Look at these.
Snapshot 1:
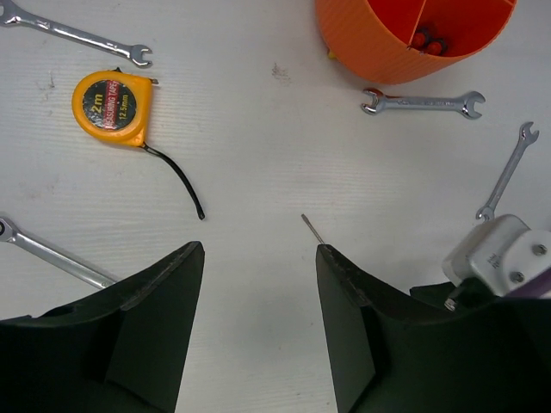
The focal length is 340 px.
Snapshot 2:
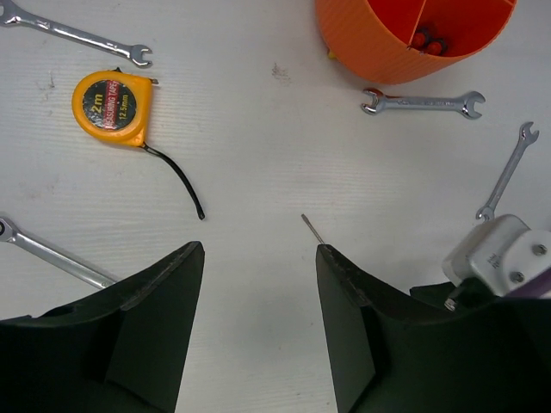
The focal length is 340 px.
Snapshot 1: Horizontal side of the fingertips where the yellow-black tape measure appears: left
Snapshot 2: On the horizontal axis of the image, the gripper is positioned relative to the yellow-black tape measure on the right.
